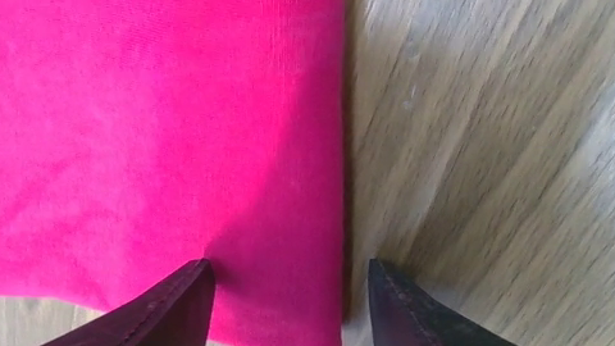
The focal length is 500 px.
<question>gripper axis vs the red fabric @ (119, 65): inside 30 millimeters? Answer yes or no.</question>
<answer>No.</answer>
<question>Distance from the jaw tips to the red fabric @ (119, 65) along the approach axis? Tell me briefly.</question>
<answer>I'd say 39 millimeters.</answer>
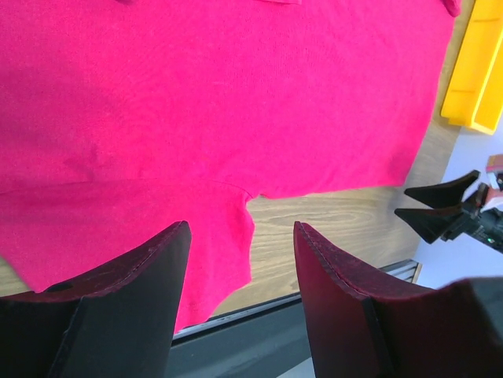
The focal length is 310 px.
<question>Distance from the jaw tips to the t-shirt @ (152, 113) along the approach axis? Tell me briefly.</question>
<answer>I'd say 95 millimeters.</answer>
